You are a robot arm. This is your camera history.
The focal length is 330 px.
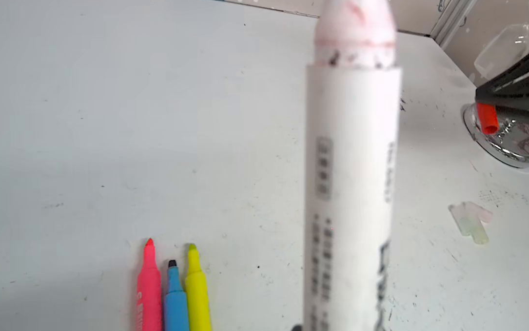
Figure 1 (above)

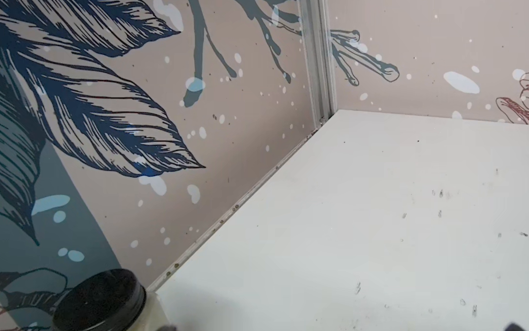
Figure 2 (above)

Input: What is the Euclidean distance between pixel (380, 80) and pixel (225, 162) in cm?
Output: 33.2 cm
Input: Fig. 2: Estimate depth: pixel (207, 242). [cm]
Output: 39.8 cm
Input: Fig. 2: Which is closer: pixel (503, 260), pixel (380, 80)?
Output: Pixel (503, 260)
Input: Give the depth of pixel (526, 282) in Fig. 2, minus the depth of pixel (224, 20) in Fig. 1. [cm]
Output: -27.1 cm
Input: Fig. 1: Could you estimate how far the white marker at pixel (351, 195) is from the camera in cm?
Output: 4.8 cm
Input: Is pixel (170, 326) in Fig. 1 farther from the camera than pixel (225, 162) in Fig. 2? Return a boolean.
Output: False
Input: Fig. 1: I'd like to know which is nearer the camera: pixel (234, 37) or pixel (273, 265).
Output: Pixel (273, 265)
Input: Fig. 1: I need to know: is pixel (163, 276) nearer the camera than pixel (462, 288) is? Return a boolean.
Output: True
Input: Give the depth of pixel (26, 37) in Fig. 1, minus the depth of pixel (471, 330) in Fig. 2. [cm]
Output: 16.0 cm
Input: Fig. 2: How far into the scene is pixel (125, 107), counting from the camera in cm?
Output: 38.6 cm
